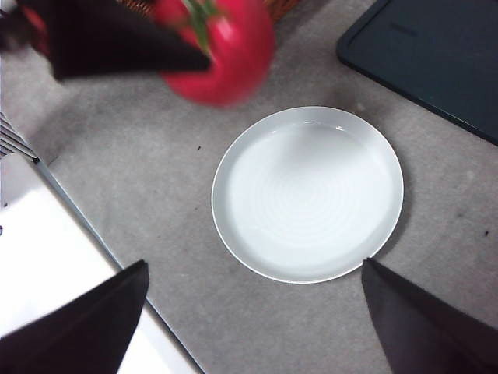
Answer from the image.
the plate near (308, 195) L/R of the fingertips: right
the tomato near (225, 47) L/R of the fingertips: left
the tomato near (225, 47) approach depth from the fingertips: 10 centimeters
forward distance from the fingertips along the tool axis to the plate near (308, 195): 22 centimeters
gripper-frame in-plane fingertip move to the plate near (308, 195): right: 5 centimeters; down: 6 centimeters
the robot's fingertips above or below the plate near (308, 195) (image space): below
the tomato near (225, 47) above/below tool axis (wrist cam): up: 7 centimeters
